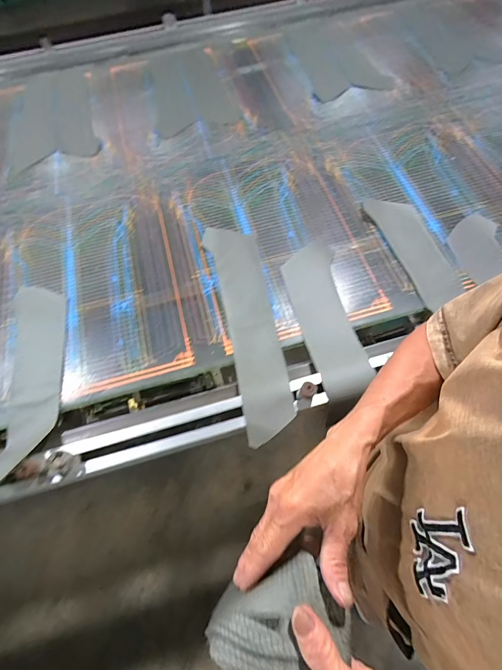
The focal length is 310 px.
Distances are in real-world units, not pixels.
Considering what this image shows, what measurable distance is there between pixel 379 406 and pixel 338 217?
493 mm

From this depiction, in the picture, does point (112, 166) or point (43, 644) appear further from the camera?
point (43, 644)

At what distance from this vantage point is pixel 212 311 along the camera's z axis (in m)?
0.610

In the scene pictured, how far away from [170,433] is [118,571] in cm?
84.0

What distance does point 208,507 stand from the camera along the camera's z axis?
1.096 meters

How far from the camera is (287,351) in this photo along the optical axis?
565 mm

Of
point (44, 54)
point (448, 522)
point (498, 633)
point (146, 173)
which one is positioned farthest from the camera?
point (44, 54)

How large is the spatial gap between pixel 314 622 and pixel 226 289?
505 millimetres

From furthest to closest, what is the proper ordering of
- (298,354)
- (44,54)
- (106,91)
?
(44,54) > (106,91) > (298,354)

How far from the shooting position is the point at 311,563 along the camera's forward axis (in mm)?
273

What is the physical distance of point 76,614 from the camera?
96.2 centimetres

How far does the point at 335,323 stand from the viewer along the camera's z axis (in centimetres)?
57.8

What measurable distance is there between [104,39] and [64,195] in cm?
70.7

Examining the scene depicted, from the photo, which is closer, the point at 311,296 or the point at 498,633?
the point at 498,633

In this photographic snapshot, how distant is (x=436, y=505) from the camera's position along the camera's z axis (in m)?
0.251

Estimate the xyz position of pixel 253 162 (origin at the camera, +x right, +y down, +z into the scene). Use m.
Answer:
(0.005, -0.422, 0.771)

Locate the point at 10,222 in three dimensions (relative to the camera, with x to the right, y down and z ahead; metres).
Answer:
(-0.549, -0.256, 0.720)

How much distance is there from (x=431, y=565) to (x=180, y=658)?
1.105 m

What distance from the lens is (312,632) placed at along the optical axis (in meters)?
0.236

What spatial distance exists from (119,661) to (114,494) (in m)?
0.455

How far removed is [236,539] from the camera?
1.055 meters

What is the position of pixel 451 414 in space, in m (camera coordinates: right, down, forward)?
(0.156, 0.061, 0.244)
